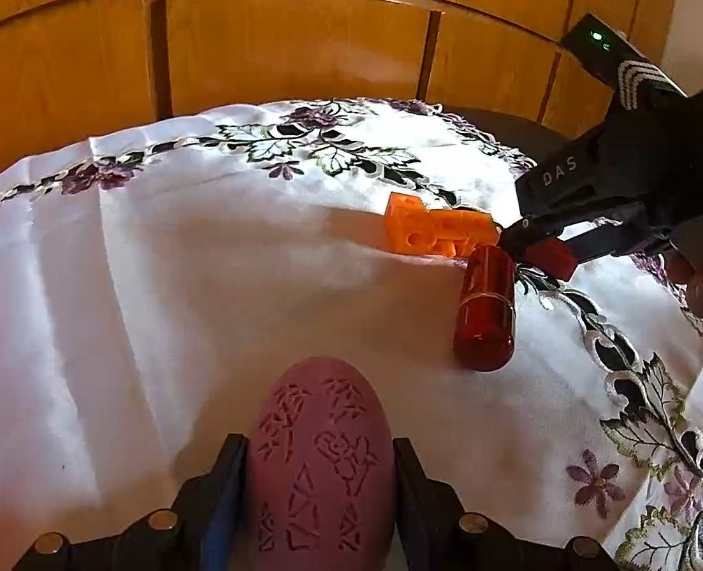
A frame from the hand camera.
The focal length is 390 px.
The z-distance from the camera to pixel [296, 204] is 23.9 cm.
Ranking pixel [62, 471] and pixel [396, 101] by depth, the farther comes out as pixel [396, 101].
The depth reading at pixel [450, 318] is 17.9 cm.
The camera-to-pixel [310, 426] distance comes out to 9.5 cm.
